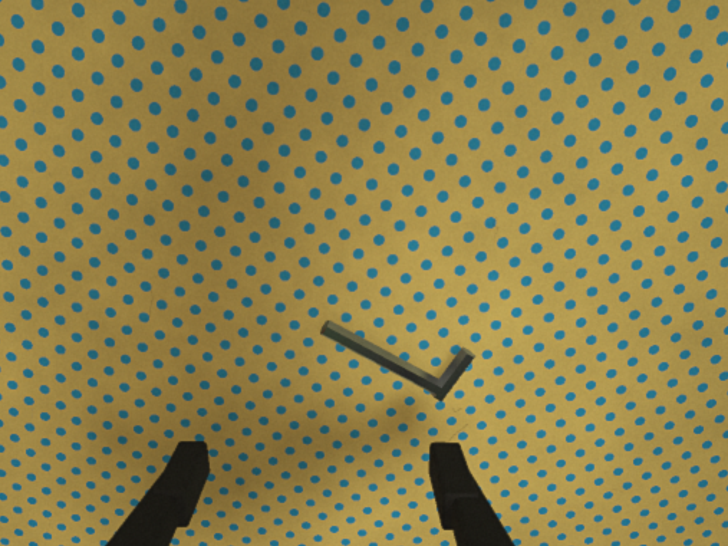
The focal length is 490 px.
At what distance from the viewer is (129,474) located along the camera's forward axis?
185 mm

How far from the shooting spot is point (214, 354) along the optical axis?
0.17 metres

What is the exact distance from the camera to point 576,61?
0.502 ft

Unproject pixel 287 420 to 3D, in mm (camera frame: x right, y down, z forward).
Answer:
(-29, 56, 183)

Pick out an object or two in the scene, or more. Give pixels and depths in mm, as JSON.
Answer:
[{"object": "hex key", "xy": [398, 364], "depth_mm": 173}]

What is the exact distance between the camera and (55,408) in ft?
0.57

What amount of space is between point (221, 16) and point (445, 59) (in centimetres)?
6.7

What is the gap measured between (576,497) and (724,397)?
0.07 meters

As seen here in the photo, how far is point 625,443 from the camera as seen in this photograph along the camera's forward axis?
19.6 cm

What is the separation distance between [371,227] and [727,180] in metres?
0.12

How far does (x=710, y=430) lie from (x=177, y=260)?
0.680 feet

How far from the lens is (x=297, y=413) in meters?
0.18

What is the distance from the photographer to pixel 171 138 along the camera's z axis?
0.15m

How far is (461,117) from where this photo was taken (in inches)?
6.11

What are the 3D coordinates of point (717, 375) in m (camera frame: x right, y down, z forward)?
(0.128, 0.038, 0.190)
